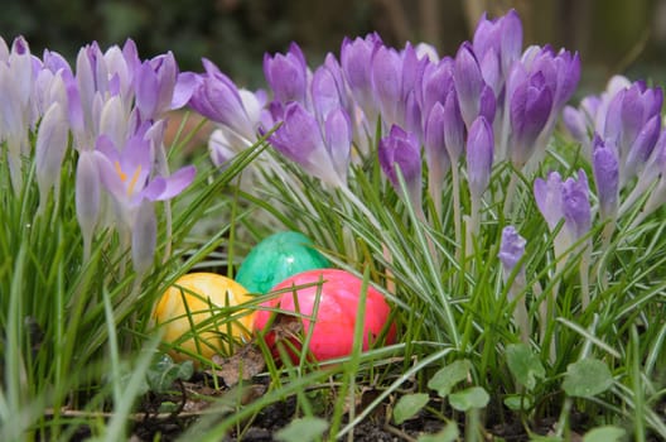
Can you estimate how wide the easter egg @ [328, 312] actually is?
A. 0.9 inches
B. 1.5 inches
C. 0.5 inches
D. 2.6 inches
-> B. 1.5 inches
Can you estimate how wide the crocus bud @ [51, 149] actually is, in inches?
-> 0.4 inches
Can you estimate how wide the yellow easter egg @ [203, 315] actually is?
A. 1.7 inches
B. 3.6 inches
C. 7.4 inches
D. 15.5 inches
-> A. 1.7 inches
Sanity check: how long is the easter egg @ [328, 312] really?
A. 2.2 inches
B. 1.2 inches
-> A. 2.2 inches
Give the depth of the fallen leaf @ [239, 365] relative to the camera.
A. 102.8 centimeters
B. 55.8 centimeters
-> B. 55.8 centimeters
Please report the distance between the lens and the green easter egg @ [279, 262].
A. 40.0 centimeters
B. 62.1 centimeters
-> B. 62.1 centimeters
